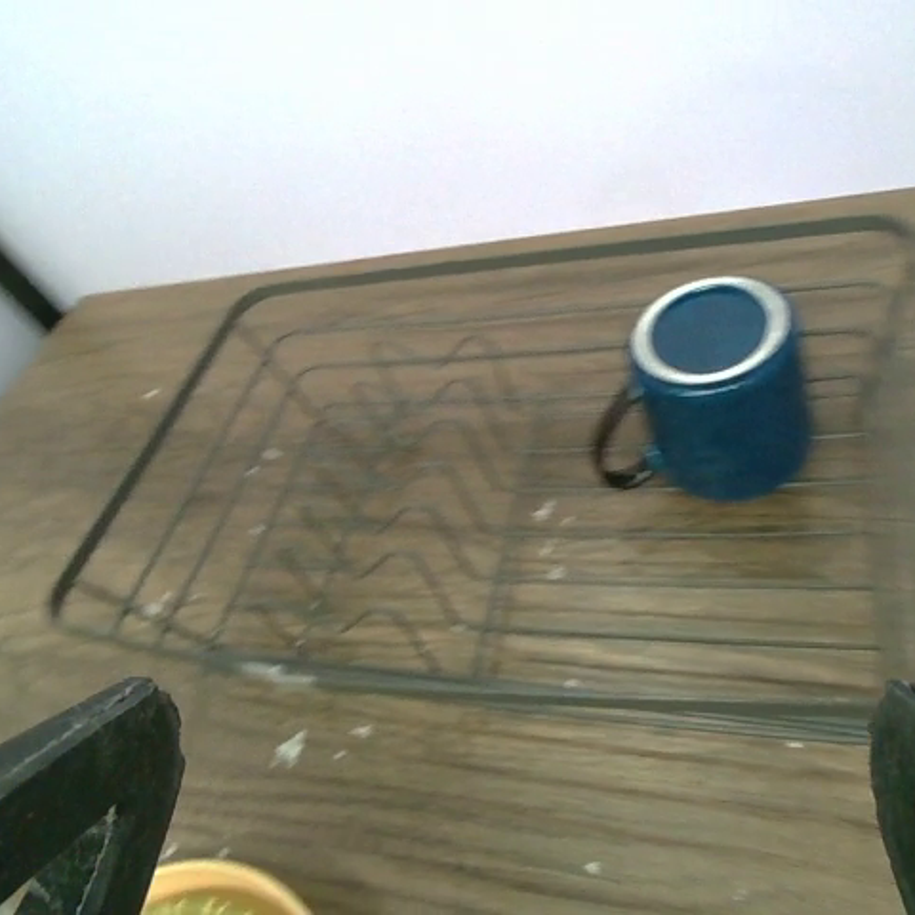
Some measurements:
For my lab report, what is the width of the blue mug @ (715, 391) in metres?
0.088 m, roughly.
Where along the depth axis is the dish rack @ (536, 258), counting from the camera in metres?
I'd say 0.614 m.
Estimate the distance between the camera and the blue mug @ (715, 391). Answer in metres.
About 0.341 m from the camera.
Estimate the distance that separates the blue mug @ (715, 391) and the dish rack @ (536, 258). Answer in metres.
Close to 0.313 m.
